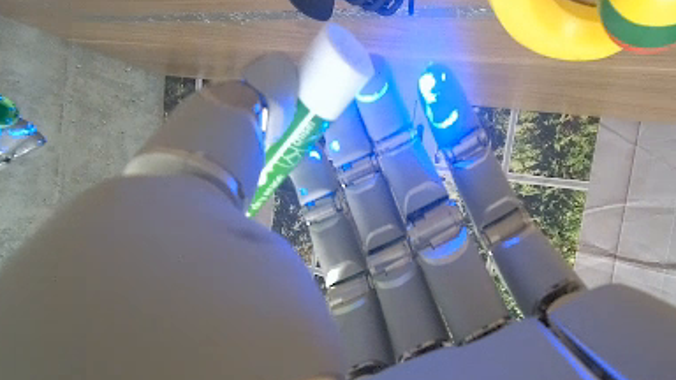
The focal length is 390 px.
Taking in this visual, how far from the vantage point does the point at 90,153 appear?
0.949 metres

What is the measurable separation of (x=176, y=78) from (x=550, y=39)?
923 mm

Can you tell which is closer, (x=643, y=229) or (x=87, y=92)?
(x=643, y=229)

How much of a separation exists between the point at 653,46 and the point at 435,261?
0.170 metres

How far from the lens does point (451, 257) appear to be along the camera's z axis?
110 millimetres

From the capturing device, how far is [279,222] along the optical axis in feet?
2.684

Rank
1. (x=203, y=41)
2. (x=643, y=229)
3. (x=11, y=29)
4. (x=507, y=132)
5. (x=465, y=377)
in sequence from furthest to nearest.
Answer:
(x=11, y=29) → (x=203, y=41) → (x=507, y=132) → (x=643, y=229) → (x=465, y=377)

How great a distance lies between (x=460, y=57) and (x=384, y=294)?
374mm

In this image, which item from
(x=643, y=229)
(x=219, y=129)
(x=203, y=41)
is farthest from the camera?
(x=203, y=41)

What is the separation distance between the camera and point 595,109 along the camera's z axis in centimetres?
46.8

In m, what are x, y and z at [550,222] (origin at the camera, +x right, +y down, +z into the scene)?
(0.299, 0.040, 0.509)

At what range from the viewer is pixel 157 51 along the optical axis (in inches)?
31.80

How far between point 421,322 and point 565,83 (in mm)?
410

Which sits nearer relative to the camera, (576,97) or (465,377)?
(465,377)

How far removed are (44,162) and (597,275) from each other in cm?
99.6

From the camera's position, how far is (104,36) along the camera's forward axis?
792mm

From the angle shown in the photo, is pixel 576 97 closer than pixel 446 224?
No

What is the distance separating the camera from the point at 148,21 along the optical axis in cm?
62.8

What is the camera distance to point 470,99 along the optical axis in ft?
1.872

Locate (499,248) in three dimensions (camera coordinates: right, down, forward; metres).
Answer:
(0.046, 0.015, 0.106)

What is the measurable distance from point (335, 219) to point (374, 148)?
27mm

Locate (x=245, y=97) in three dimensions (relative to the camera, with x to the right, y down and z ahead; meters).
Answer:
(-0.022, -0.020, 0.110)

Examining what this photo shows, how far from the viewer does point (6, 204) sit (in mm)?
851
